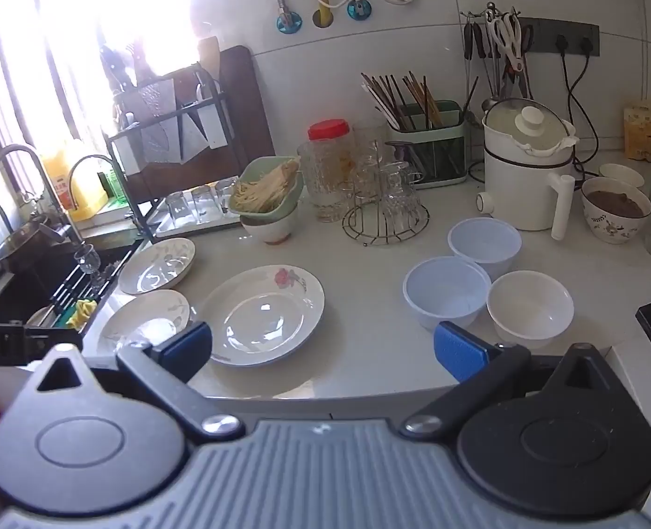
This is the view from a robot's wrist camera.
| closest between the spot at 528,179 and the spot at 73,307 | spot at 528,179 |
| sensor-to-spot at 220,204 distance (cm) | 80 |
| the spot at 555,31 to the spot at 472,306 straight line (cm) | 72 |
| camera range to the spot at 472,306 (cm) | 44 |
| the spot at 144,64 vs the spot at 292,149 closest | spot at 144,64 |
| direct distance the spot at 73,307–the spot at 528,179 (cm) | 110 |
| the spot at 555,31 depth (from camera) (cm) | 55 |
